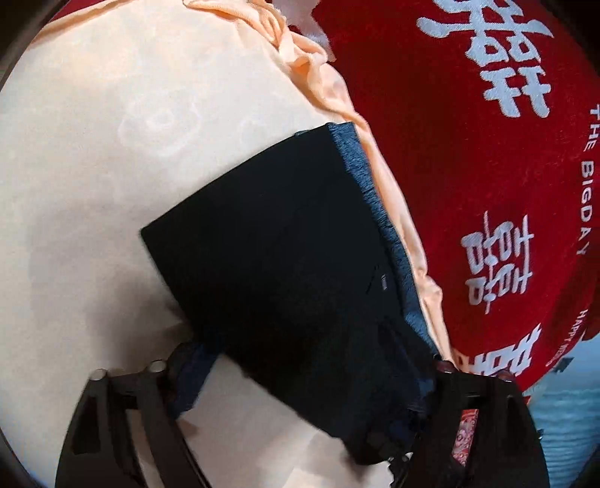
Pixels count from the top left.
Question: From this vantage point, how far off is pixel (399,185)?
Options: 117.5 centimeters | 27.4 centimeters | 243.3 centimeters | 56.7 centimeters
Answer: 27.4 centimeters

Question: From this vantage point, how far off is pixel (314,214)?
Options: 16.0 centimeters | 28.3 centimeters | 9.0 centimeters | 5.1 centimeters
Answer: 16.0 centimeters

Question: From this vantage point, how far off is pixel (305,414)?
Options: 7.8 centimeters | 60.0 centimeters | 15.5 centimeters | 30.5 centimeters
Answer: 15.5 centimeters

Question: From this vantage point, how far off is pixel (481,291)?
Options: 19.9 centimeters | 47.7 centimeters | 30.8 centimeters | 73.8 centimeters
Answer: 30.8 centimeters

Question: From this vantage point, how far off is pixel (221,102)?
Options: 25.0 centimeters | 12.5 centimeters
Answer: 12.5 centimeters

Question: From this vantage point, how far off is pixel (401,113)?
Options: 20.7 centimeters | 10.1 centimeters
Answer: 20.7 centimeters

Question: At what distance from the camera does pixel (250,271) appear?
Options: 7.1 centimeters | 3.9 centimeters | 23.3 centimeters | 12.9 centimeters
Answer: 12.9 centimeters

